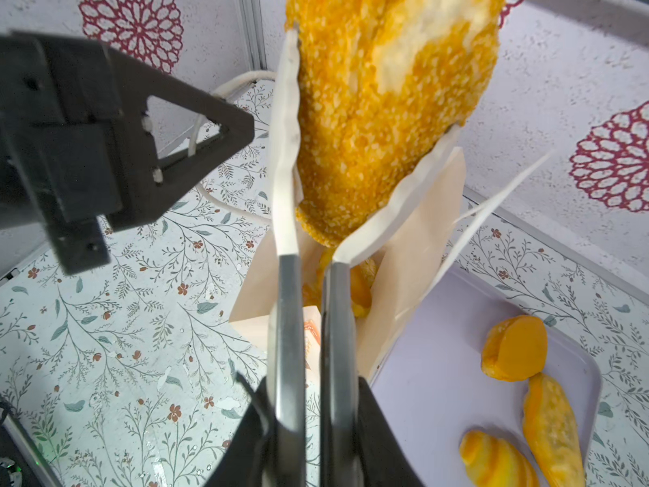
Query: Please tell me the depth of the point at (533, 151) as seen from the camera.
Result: About 18.3 in from the camera.
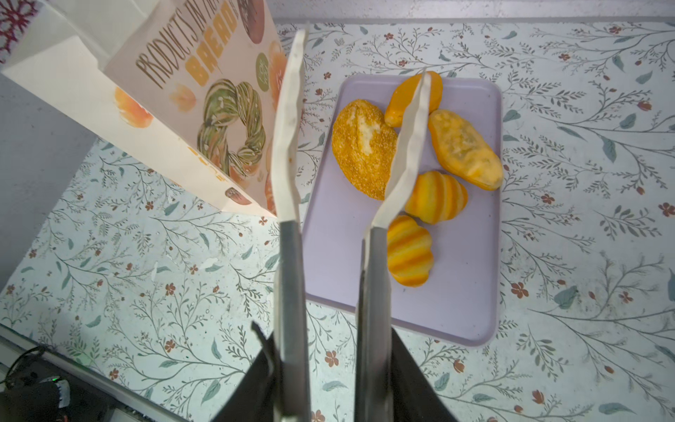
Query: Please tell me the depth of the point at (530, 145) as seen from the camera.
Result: About 13.9 in from the camera.
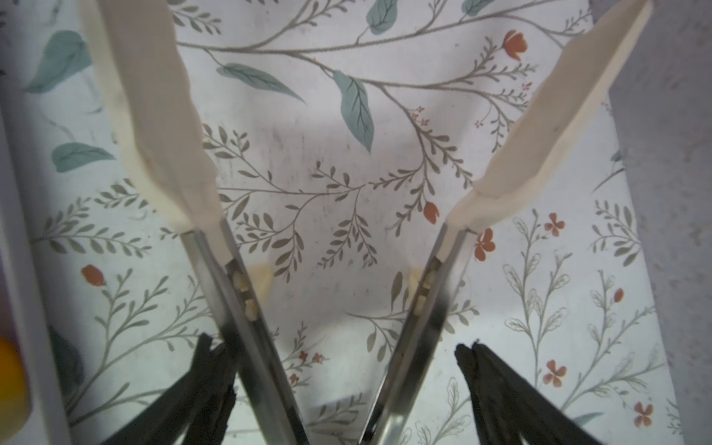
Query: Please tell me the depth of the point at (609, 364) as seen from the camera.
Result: About 5.5 in from the camera.
